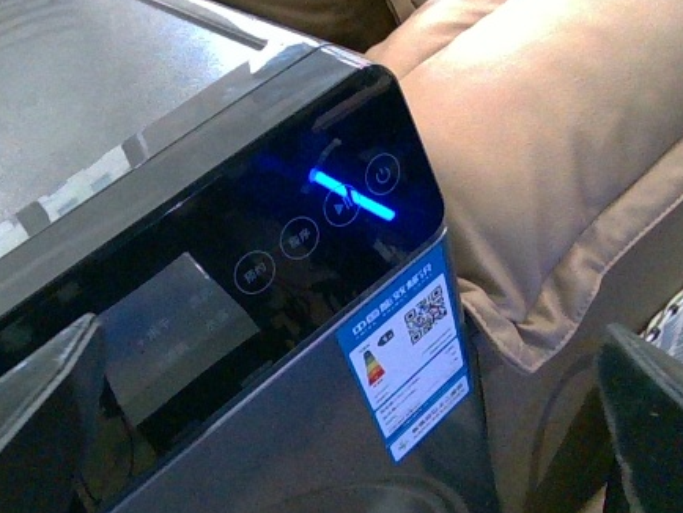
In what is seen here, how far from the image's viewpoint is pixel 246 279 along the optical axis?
25.3 centimetres

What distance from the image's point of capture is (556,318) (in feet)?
1.329

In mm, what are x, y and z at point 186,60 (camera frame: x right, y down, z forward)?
(-80, -101, 314)

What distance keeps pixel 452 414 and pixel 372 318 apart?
0.132 m

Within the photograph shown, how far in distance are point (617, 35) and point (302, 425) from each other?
0.352 m

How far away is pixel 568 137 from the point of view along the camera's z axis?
16.51 inches

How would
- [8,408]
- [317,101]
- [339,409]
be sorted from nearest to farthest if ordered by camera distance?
[8,408], [317,101], [339,409]

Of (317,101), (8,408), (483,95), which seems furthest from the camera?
(483,95)

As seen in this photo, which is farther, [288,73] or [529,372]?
[529,372]

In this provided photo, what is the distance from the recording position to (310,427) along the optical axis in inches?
12.49

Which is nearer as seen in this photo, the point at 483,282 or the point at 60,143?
the point at 60,143

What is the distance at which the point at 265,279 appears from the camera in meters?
0.258

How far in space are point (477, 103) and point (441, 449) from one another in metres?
0.231

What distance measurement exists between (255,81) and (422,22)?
337 millimetres

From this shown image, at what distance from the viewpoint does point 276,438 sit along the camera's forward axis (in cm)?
30.3

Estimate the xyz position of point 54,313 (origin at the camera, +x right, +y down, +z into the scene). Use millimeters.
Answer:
(-100, 20, 212)

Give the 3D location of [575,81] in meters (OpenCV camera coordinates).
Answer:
(0.158, -0.120, 0.435)

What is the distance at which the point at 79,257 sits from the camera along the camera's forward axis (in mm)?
215

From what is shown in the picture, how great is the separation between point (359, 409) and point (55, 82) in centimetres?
25.1

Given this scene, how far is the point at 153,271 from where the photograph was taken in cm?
22.8

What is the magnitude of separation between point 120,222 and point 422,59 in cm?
35.9

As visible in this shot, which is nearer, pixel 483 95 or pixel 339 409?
pixel 339 409

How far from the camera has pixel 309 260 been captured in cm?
26.8
